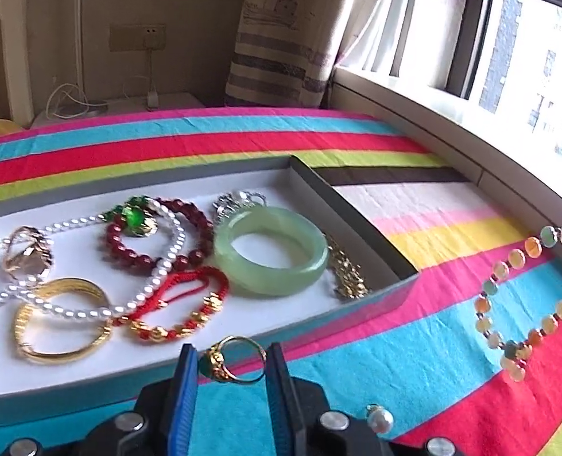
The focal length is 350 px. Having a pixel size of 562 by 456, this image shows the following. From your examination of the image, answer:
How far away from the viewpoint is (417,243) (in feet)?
1.031

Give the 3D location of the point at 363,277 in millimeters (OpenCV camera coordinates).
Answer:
(58, 34, 243)

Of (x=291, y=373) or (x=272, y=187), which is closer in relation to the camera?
(x=291, y=373)

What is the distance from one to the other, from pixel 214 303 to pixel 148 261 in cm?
5.3

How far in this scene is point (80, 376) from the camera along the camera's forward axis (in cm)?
15.1

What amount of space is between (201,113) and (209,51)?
0.716 metres

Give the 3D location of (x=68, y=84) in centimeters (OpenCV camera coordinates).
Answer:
(-61.7, -45.6, 86.9)

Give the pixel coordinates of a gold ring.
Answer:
(234, 357)

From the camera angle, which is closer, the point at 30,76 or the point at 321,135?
the point at 321,135

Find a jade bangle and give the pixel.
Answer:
(271, 251)

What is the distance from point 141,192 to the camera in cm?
27.2

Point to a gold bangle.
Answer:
(64, 319)

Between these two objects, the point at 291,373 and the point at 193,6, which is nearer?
the point at 291,373

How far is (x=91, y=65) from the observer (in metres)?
0.907

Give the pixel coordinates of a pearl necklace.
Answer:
(73, 229)

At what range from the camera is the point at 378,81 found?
2.215 feet

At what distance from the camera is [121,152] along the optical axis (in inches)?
14.51

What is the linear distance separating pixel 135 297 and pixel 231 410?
0.276ft

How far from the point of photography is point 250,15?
81.9cm

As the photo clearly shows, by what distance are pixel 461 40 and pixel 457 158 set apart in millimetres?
586

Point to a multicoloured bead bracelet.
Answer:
(527, 293)

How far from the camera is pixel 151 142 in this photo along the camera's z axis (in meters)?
0.398
